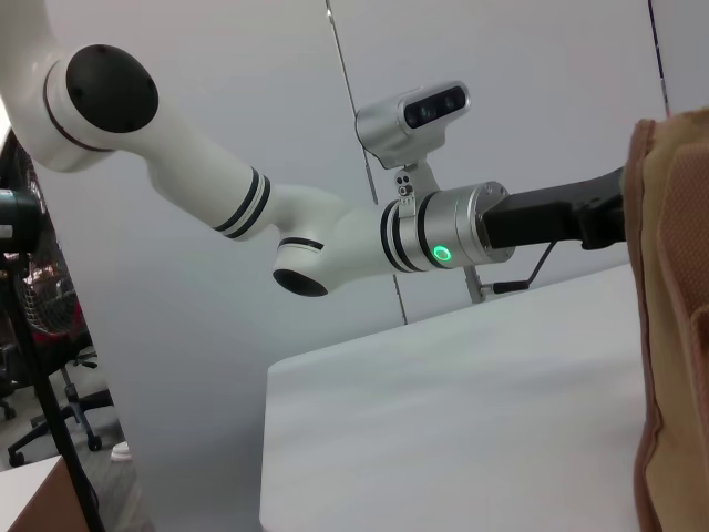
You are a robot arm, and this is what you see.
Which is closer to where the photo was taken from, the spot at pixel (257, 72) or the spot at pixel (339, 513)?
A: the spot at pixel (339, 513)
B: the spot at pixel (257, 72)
A
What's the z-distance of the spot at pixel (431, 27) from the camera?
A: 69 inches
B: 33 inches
B
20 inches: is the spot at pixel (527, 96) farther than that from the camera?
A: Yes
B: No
A
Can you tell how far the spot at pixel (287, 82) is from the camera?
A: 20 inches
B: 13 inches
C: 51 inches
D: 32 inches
D
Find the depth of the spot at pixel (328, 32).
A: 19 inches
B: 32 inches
B
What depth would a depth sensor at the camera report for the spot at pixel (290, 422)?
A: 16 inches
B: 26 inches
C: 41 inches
B
